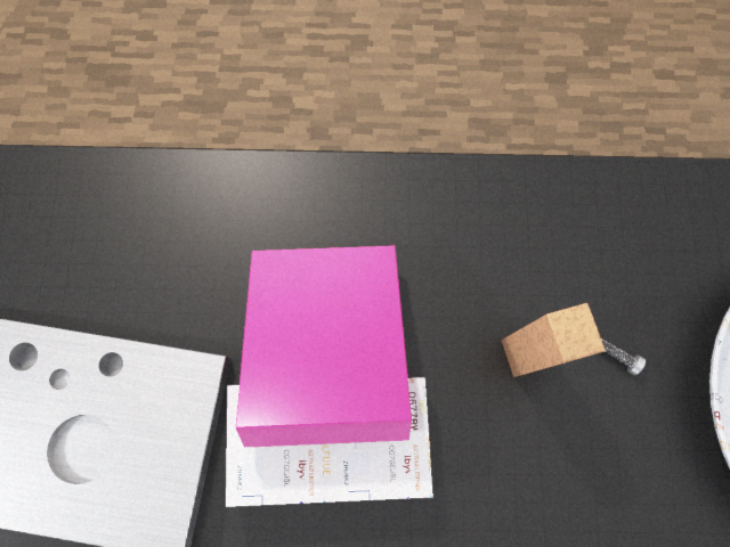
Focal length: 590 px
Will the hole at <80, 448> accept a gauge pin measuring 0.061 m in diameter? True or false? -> False
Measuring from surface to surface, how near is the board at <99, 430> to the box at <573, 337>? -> ~0.160 m
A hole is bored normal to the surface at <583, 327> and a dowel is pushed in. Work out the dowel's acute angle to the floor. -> ~90 degrees
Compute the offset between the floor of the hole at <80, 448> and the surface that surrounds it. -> ~0.006 m
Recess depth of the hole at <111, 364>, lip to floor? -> ~0.012 m
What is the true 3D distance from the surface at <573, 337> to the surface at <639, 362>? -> ~0.101 m
